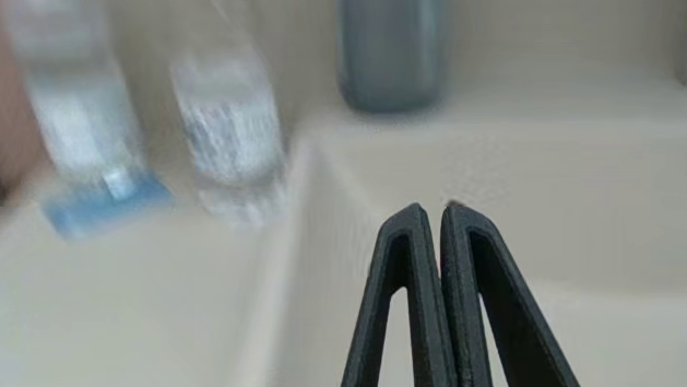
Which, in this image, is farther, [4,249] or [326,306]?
[4,249]

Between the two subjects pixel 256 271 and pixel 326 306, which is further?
pixel 256 271

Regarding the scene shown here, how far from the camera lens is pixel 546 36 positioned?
555mm

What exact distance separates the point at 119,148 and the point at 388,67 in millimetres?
211

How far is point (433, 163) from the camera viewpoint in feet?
1.587

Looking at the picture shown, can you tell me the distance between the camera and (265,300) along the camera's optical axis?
1.055ft

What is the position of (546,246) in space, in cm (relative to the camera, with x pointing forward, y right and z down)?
(49.1, 14.4, 3.8)

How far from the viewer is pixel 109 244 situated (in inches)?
19.02

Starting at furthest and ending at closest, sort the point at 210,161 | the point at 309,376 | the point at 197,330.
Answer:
the point at 210,161 > the point at 197,330 > the point at 309,376

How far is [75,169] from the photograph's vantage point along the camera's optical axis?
53.2 centimetres

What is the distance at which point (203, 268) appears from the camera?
0.453 m

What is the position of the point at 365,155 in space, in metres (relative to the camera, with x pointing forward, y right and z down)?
(0.485, 0.015, -0.025)

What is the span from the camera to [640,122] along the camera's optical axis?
47.3 cm

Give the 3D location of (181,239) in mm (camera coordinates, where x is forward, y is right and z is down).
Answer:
(482, -110, 32)

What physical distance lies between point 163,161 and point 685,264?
40.6 cm

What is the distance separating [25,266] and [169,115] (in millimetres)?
190

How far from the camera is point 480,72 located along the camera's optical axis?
56.3 centimetres

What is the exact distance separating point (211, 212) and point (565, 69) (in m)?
0.293

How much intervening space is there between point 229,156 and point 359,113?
0.328ft

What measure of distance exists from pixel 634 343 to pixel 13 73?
536 mm

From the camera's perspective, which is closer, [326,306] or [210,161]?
[326,306]

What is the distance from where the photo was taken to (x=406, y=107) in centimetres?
49.3

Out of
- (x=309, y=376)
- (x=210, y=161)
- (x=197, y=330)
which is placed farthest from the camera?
(x=210, y=161)
